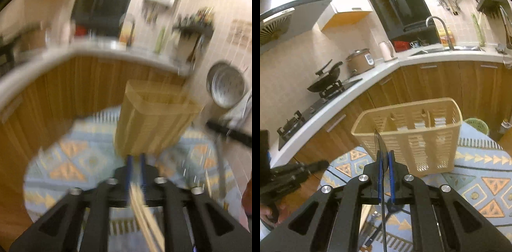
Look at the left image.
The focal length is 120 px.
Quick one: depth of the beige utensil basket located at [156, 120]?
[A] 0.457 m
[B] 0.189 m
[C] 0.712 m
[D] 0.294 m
B
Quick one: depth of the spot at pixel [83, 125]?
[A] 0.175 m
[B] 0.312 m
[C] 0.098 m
B
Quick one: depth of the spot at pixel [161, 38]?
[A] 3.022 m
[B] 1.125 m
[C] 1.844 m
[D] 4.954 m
B
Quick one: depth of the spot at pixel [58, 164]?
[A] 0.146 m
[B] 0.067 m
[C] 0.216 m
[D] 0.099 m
C
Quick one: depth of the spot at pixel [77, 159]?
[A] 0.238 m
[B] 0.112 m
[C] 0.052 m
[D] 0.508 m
A
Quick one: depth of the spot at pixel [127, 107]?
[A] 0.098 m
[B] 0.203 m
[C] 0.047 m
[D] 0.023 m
B
